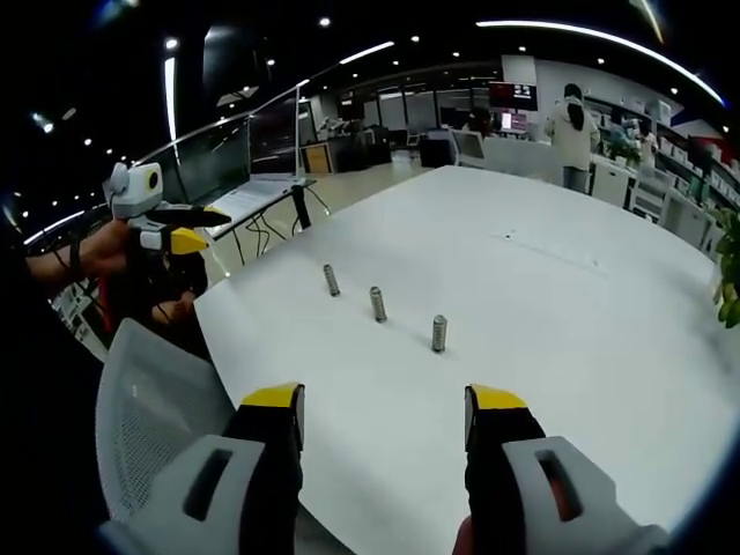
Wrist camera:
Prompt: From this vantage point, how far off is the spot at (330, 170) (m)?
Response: ~4.782 m

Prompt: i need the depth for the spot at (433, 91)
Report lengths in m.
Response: ~4.214 m

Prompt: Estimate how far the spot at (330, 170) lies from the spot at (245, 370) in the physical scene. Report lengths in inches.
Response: ~205.7 in

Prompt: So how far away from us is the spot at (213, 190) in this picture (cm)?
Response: ~443.3 cm

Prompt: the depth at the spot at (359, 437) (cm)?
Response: ~22.0 cm

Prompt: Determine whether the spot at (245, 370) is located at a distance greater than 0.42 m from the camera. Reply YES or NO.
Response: NO

